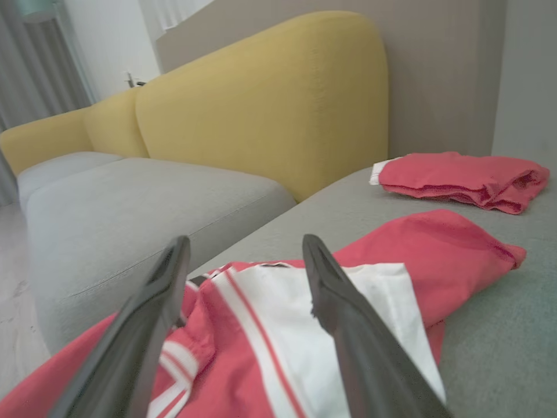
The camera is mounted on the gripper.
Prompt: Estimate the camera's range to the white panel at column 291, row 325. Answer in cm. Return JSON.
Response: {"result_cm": 17.0}

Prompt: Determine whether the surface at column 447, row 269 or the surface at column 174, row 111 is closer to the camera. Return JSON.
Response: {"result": "surface at column 447, row 269"}

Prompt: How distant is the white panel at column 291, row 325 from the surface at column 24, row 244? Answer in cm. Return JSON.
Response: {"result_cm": 198.8}

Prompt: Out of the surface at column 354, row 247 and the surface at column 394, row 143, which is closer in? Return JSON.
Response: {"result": "surface at column 354, row 247"}

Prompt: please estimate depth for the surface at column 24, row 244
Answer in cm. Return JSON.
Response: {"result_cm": 146.7}

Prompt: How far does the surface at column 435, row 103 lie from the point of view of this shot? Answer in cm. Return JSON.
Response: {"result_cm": 74.0}

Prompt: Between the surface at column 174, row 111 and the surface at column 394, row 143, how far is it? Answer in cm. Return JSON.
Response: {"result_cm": 76.1}

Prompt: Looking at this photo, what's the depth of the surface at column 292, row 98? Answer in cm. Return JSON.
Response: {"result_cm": 64.4}

